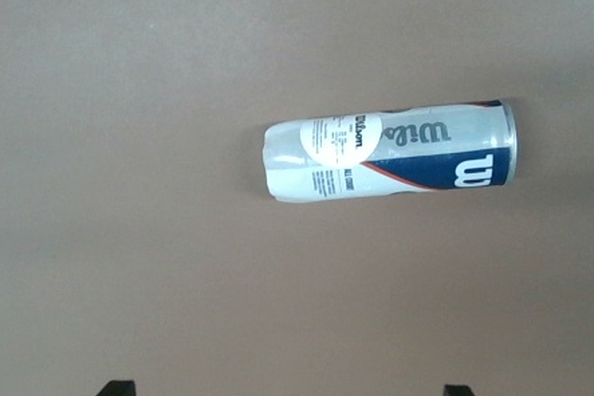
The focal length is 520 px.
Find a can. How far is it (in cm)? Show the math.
Location: (389, 152)
Edge pixels: (263, 164), (516, 141)
Size in pixels = √((516 - 263)² + (164 - 141)²) = 254 px
Physical size ≈ 21.1 cm
Distance = focal length · physical size / size in pixels = 520 · 21.1 / 254 = 43.2 cm
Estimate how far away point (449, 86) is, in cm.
48.1
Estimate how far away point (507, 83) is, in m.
0.476
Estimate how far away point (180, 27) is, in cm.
48.4
